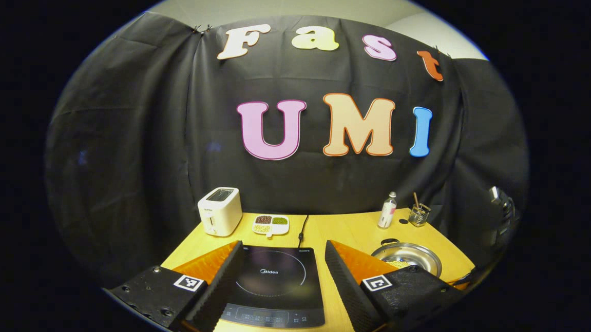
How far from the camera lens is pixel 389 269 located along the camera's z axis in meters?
0.08

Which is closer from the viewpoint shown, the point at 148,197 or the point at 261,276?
the point at 261,276

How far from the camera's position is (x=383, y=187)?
0.73 m

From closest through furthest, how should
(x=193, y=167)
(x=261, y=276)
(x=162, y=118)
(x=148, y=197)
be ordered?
(x=261, y=276) → (x=148, y=197) → (x=162, y=118) → (x=193, y=167)

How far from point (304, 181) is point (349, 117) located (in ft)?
1.23

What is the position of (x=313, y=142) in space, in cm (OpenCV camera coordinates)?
(7.8, -11.0, 68.0)

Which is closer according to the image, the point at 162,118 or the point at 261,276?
the point at 261,276

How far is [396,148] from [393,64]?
0.53 m

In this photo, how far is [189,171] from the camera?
2.327 feet

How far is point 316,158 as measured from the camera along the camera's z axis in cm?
69.9

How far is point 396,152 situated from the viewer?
0.68 meters

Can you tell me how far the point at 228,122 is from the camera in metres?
0.68

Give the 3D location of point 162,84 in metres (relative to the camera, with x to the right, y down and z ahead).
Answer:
(-0.623, -0.456, 0.490)

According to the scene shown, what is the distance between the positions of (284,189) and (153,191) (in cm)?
60.8

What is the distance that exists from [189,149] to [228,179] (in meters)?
0.28

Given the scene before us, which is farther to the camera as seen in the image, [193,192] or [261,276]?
[193,192]

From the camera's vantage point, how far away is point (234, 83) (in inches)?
25.34

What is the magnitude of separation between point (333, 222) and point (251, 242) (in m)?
0.38

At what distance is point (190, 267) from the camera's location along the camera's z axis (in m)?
0.07

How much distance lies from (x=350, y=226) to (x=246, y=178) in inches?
21.14

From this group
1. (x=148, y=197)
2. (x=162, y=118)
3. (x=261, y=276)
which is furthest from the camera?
(x=162, y=118)

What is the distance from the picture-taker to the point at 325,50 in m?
0.60

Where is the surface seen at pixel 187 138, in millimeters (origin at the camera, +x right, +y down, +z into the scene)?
(-540, -161, 685)
